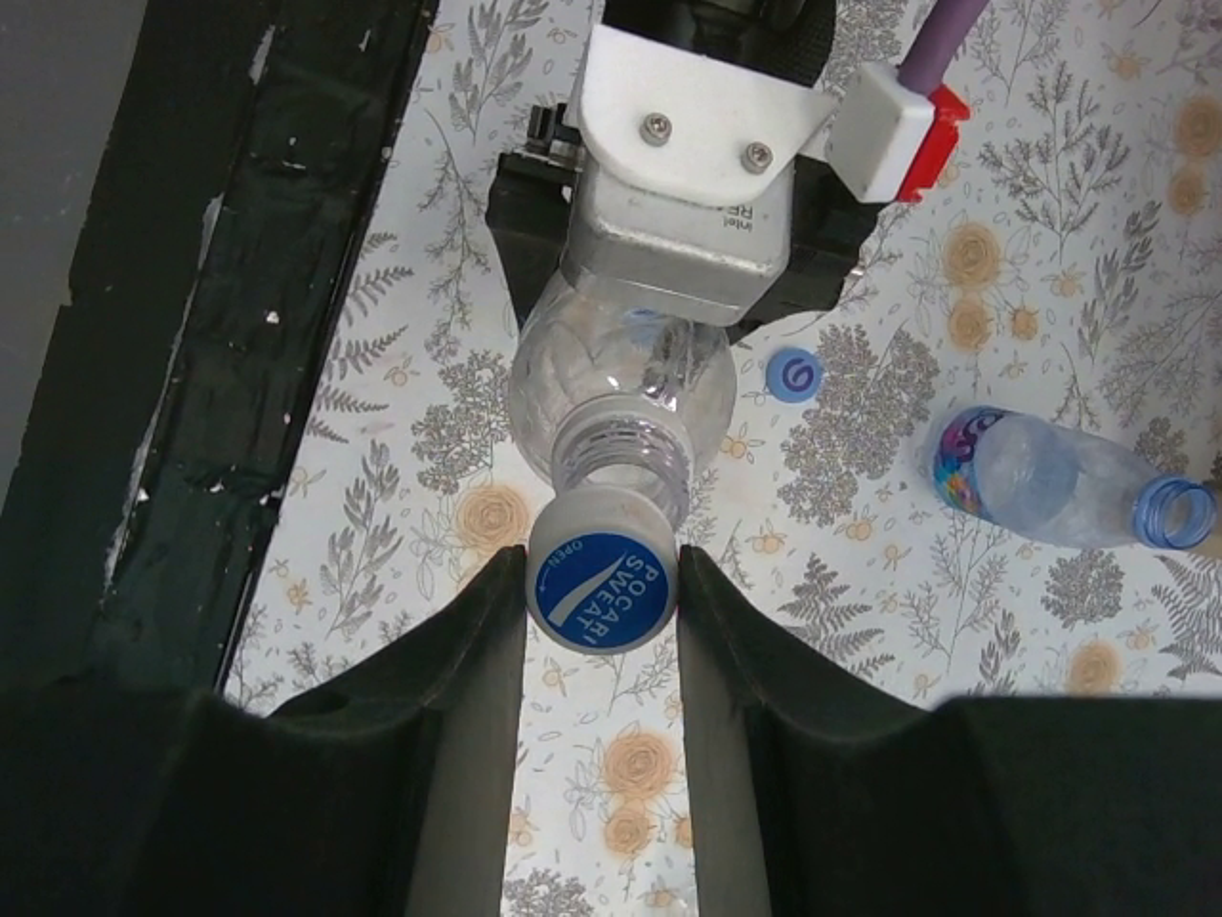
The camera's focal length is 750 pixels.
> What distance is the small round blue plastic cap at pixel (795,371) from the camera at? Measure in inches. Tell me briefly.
Estimated at 16.9 inches.
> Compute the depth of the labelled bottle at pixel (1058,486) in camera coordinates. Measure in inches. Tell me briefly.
The labelled bottle at pixel (1058,486) sits about 13.7 inches away.
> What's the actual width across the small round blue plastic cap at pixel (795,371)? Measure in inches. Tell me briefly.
It measures about 1.3 inches.
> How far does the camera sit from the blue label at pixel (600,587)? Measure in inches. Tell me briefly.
I'd estimate 5.4 inches.
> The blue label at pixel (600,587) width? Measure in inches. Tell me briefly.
roughly 1.0 inches
